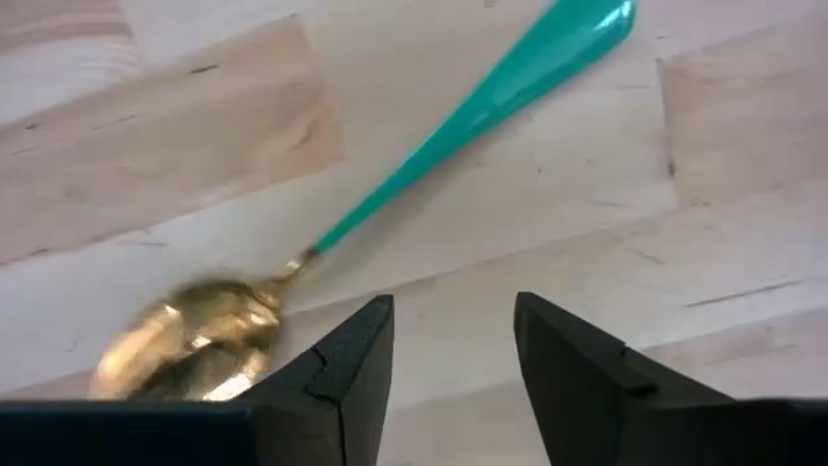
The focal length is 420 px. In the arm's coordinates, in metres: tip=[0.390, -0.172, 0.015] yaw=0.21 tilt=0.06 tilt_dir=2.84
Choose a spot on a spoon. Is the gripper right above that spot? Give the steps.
Spoon: at (432, 152)
Spot straight below the gripper: (454, 270)
Offset right in the image: about -0.006 m
Offset up in the image: about 0.037 m
Image right, in the arm's axes = (cos(yaw), sin(yaw)) = (cos(0.21), sin(0.21)) = (0.978, 0.208)
Image up, in the arm's axes = (-sin(yaw), cos(yaw)) = (-0.208, 0.978)
Move = offset right * image right + offset up * image up = -0.006 * (0.978, 0.208) + 0.037 * (-0.208, 0.978) = (-0.014, 0.035) m
New position = tip + move = (0.390, -0.172) + (-0.014, 0.035) = (0.376, -0.137) m
Length of the move = sqrt((-0.014)^2 + 0.035^2) = 0.038 m
Lined up (within 0.02 m)? 0.038 >= 0.02, so no
